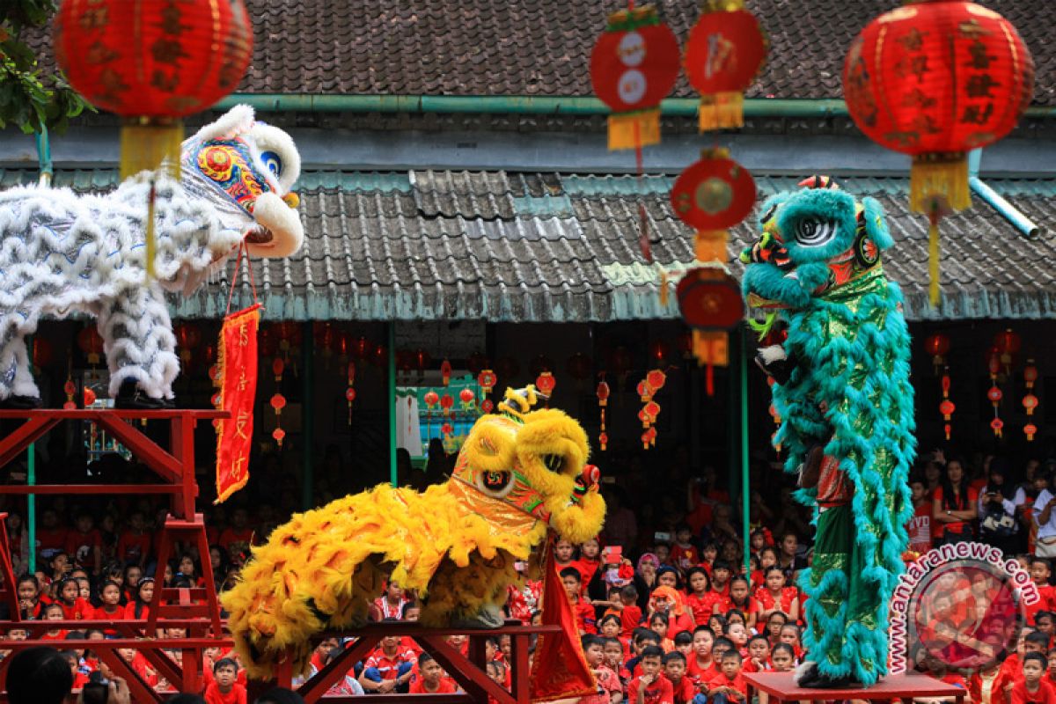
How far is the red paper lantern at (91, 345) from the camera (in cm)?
2177.3
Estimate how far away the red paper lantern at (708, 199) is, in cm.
818.6
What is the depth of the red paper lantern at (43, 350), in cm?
2260.6
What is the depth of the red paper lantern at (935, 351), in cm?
2398.1
